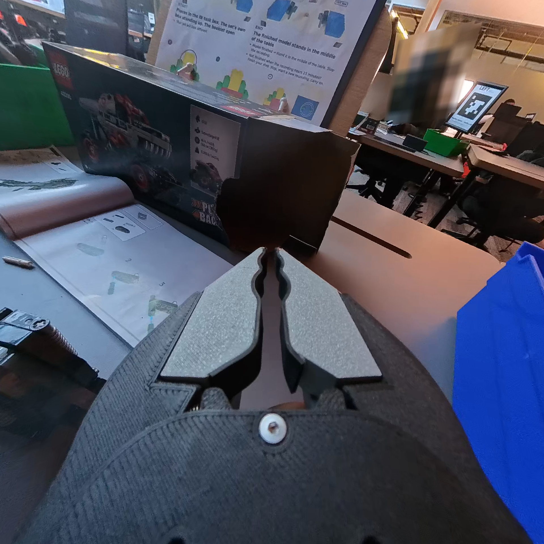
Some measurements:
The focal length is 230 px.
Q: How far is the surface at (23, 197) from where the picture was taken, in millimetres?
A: 228 mm
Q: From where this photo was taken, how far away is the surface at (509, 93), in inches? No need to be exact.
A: 162 in
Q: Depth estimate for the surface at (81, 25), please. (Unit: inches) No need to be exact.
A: 48 in
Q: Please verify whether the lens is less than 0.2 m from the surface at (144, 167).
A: no
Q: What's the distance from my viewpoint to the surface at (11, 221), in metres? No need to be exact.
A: 0.22 m
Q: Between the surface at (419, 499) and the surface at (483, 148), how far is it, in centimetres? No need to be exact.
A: 225 cm
